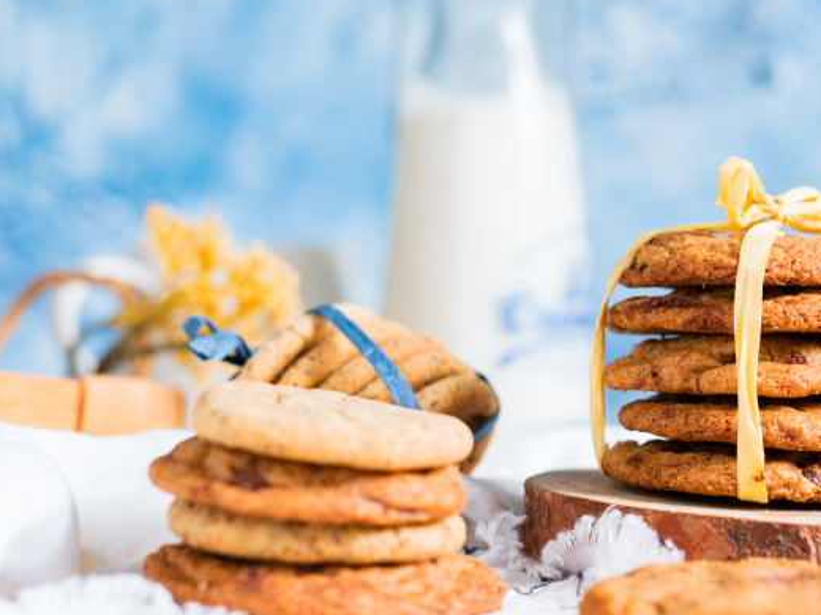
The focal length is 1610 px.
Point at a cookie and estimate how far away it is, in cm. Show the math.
Pixel: (332, 588)
Opposite edges: (147, 576), (504, 595)
Apparent size = √((504 − 147)² + (595 − 576)²) = 358 px
Real size ≈ 8.1 cm
Distance from the camera = focal length × real size ÷ apparent size = 1610 × 8.1 ÷ 358 = 36.4 cm
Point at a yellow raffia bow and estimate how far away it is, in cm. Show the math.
Pixel: (749, 306)
Opposite edges: (736, 492), (807, 186)
Apparent size = √((807 − 736)² + (492 − 186)²) = 314 px
Real size ≈ 8.6 cm
Distance from the camera = focal length × real size ÷ apparent size = 1610 × 8.6 ÷ 314 = 44.1 cm
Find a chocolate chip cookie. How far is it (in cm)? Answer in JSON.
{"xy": [725, 603], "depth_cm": 34.4}
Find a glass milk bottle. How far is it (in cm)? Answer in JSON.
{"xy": [487, 156], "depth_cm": 63.9}
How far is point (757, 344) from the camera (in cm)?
41.0
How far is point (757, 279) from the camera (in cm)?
41.3
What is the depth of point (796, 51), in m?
0.900
